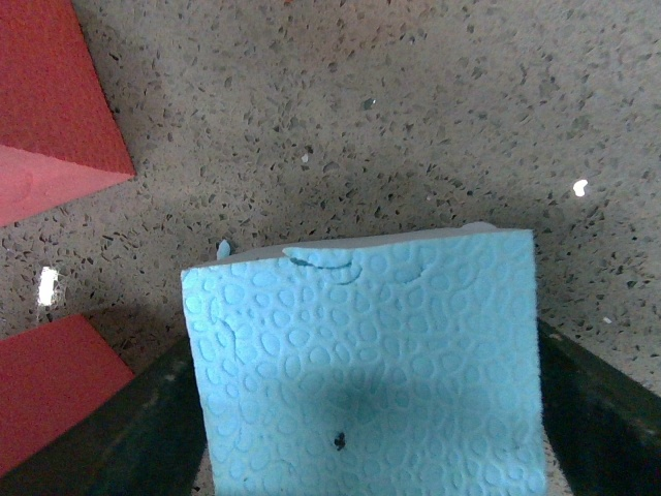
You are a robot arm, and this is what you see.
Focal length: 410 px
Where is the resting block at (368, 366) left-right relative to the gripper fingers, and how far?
left 0.004m

